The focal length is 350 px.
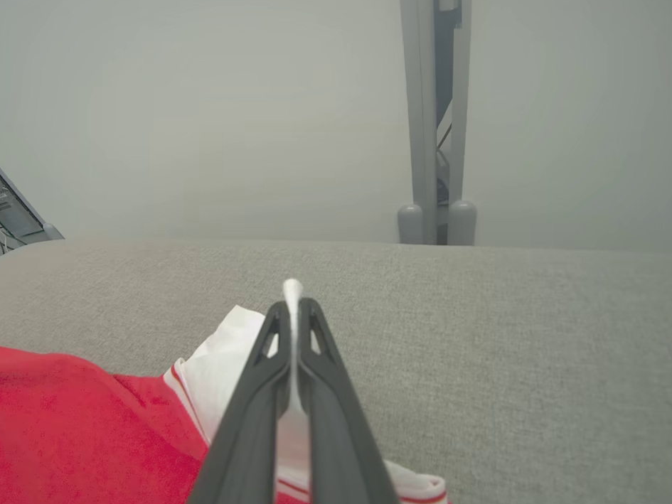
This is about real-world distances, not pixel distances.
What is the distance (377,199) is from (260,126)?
0.205 m

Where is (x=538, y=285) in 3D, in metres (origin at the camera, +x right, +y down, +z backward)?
(0.137, 0.024, -0.255)

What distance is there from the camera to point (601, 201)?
497mm

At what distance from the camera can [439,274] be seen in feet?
0.916

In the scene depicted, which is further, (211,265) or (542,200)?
(542,200)

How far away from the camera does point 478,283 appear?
26.4cm

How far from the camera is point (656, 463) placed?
15.5cm

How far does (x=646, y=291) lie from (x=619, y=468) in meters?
0.128

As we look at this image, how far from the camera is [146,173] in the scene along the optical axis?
2.011ft

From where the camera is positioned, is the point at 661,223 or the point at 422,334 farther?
the point at 661,223

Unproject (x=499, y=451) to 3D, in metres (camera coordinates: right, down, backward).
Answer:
(0.077, 0.095, -0.168)

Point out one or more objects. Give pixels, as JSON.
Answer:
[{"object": "metal post", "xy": [428, 116]}]

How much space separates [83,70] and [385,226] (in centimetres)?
53.1

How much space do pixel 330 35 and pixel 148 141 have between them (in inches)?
13.59

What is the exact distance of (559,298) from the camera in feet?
0.793

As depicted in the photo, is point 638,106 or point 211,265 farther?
point 638,106

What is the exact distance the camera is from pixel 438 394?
0.640 ft

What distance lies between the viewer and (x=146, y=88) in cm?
51.5
